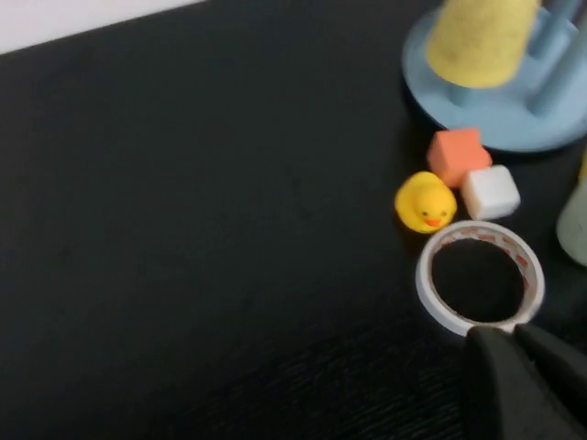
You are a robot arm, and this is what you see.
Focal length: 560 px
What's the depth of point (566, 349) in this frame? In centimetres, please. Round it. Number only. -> 10
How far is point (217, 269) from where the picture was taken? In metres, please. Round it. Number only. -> 0.46
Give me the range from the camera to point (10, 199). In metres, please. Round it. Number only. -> 0.49
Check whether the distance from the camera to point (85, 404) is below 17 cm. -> nope
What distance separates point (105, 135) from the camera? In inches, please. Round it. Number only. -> 20
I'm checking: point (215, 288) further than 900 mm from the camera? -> nope
